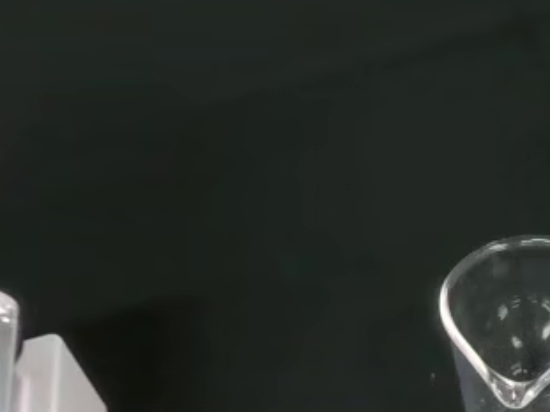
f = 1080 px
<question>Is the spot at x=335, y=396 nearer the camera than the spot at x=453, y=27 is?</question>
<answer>yes</answer>
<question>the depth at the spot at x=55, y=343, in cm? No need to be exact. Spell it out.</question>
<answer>thirty-nine centimetres</answer>
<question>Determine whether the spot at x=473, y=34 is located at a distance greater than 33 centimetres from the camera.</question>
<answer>yes</answer>
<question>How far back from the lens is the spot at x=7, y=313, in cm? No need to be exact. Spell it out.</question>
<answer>thirty-seven centimetres</answer>
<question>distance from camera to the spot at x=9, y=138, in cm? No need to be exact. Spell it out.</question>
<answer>fifty-eight centimetres</answer>
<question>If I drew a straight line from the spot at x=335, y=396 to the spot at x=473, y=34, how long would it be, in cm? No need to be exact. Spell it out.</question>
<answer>twenty-two centimetres</answer>
